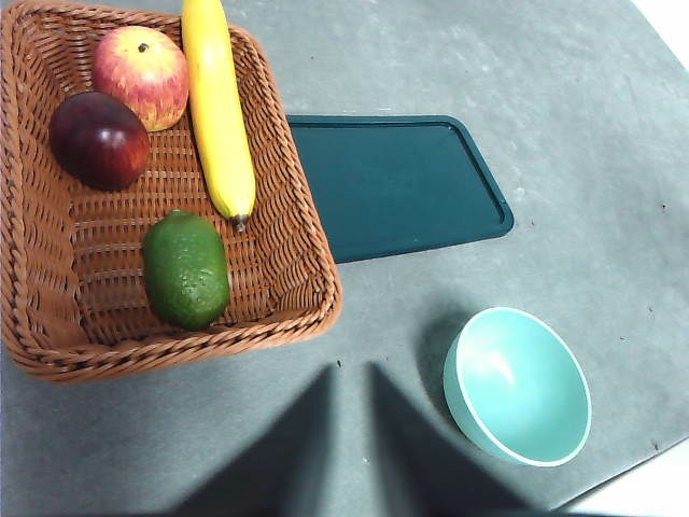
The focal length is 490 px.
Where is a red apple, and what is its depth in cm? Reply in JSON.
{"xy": [142, 61], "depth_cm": 35.1}
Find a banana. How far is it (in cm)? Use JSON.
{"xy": [218, 107], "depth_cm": 38.6}
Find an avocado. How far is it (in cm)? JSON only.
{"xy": [187, 269], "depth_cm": 30.9}
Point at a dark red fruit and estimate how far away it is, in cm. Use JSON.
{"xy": [99, 140], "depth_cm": 32.4}
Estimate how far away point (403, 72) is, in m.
0.601
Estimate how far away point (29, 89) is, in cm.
33.9
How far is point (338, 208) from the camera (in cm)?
45.3
